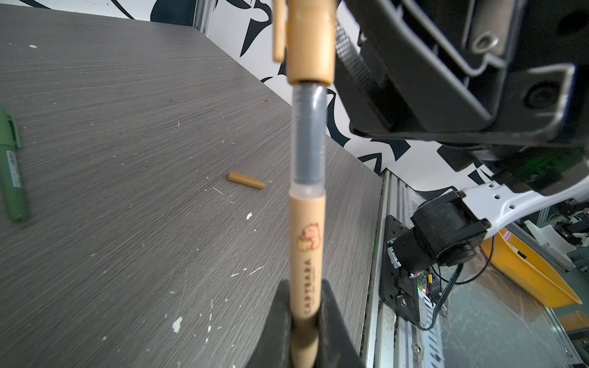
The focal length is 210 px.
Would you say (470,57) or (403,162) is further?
(403,162)

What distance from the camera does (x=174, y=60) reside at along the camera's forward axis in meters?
0.455

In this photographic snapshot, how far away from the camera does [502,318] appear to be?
17.11 inches

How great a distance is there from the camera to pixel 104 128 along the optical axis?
0.270 m

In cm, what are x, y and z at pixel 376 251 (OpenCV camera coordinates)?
(13.9, 13.3, 38.5)

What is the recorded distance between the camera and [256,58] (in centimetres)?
65.5

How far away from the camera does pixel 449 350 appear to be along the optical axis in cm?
31.4

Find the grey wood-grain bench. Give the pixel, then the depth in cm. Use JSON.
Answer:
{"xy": [127, 127], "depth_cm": 28.8}

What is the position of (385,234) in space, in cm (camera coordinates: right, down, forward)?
(17.0, 11.2, 42.0)

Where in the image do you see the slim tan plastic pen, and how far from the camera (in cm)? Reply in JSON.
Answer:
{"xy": [307, 254], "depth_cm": 6.5}

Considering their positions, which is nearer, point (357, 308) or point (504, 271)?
point (357, 308)

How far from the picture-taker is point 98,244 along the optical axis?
0.638ft

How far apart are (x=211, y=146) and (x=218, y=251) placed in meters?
0.174

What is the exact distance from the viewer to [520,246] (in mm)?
647

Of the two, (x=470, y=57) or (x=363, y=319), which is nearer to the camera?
(x=470, y=57)

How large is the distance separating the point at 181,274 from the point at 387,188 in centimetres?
51.1

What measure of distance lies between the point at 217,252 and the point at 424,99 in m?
0.248

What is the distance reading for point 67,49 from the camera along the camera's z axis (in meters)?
0.325

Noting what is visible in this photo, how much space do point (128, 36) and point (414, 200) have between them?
30.88 inches

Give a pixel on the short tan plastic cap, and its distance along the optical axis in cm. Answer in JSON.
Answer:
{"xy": [310, 41], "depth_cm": 5.1}
